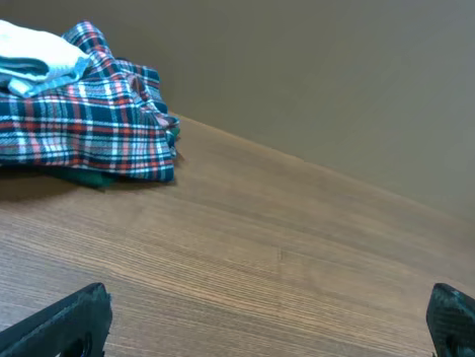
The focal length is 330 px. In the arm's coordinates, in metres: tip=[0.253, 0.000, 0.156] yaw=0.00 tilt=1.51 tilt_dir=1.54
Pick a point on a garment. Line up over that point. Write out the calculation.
Garment: at (4, 55)
Going straight down, the gripper lands: below the picture
Error right in the picture ≈ -0.247 m
Error up in the picture ≈ 0.263 m
Picture right, in the arm's axes = (cos(yaw), sin(yaw)) = (cos(0.00), sin(0.00)) = (1.000, 0.000)
Picture up, in the arm's axes = (-sin(yaw), cos(yaw)) = (0.000, 1.000)
Move = error right * picture right + error up * picture up = -0.247 * (1.000, 0.000) + 0.263 * (0.000, 1.000) = (-0.247, 0.263) m
Target = tip + move = (0.253, 0.000) + (-0.247, 0.263) = (0.006, 0.263) m
Distance to move = sqrt((-0.247)^2 + 0.263^2) = 0.361 m
Lined up before moving (within 0.02 m)? 0.361 >= 0.02, so no
